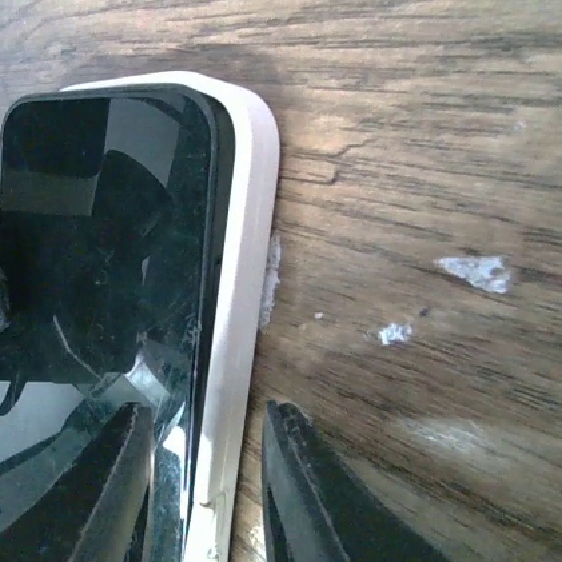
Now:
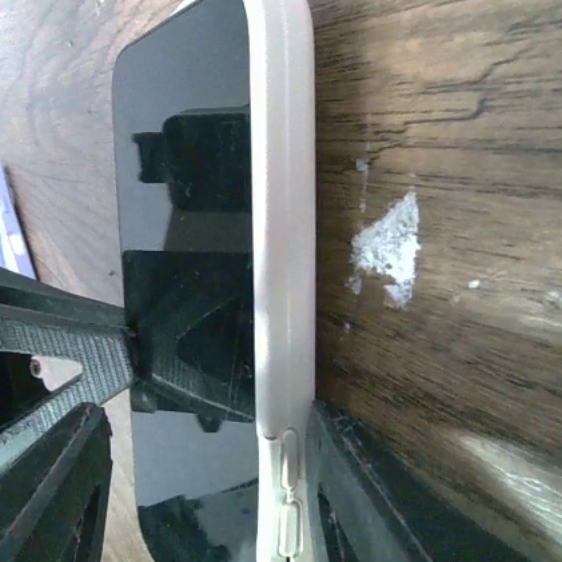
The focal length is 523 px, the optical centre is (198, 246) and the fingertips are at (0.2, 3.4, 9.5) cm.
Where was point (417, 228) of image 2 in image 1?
[278, 265]
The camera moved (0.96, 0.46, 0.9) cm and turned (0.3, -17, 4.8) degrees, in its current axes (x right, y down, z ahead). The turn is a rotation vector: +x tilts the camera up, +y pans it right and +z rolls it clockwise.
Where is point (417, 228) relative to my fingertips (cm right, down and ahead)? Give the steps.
Same point in image 1: (278, 265)
Lens distortion: small
With the camera's turn undone = (278, 265) rotated by (-0.3, 17, -4.8) degrees = (451, 255)
Parallax in x = 451 - 417 = 34 px
Pixels from centre = 451 - 198 = 253 px
Depth = (focal length * move right - pixels from centre * move ahead) / parallax = (523 * 0.96 - 253 * 0.9) / 34 = (502.08 - 227.7) / 34 = 274.38 / 34 = 8.1 cm
Right of the camera = (x - centre x) * depth / focal length = (417 - 198) * 8.1 / 523 = 3.4 cm
Down from the camera = (y - centre y) * depth / focal length = (228 - 246) * 8.1 / 523 = -0.3 cm
Offset = (right, down, depth) - fingertips = (3.4, -0.3, 8.1) - (0.2, 3.4, 9.5) = (3.2, -3.7, -1.4) cm
Between the fingers? no
